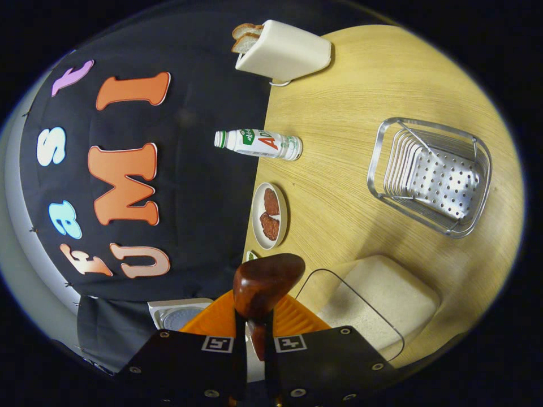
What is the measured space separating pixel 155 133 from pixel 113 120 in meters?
0.205

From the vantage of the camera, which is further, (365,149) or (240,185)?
(240,185)

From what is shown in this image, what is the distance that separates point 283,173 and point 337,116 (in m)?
0.246

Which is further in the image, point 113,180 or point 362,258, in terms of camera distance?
point 113,180

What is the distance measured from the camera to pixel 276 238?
0.475 metres

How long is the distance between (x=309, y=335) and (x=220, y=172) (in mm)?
688

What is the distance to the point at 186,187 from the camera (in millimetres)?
651

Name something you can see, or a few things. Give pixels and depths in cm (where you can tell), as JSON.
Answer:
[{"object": "wooden spoon", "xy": [264, 282], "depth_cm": 7.7}, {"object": "wire chopstick holder", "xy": [429, 175]}, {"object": "clear rice container", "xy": [375, 305]}]

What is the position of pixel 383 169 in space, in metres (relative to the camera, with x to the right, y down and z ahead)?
(0.160, -0.055, 0.217)

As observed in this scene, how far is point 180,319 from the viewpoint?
38.6cm

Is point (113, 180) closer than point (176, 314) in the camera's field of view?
No

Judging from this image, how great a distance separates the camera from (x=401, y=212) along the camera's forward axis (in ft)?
0.622

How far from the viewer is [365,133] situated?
23.5cm

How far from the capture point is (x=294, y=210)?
448 mm

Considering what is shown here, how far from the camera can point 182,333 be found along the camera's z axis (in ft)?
0.190

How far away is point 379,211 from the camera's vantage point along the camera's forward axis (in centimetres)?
22.7

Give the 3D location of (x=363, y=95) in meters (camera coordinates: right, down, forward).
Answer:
(0.155, -0.198, 0.215)

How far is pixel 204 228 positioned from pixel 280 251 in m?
0.401
